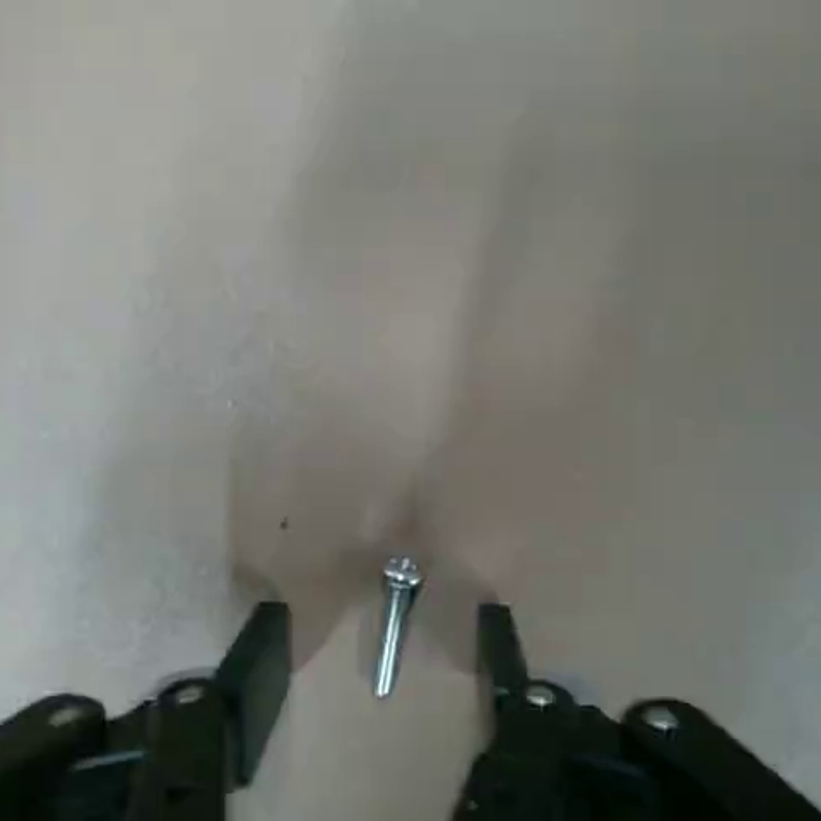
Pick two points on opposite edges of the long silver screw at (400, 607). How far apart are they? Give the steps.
True size ≈ 3.4 cm
Edges: (392, 691), (405, 556)
Size in the image = √((405 - 392)² + (691 - 556)²) = 136 px
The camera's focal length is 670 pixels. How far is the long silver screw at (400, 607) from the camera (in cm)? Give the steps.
Depth = focal length × true size / size in the image = 670 × 3.4 / 136 = 16.8 cm
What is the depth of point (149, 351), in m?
0.147
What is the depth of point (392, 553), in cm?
15.4
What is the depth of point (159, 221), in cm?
14.2
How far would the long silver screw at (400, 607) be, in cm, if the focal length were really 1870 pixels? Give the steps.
Depth = focal length × true size / size in the image = 1870 × 3.4 / 136 = 46.8 cm
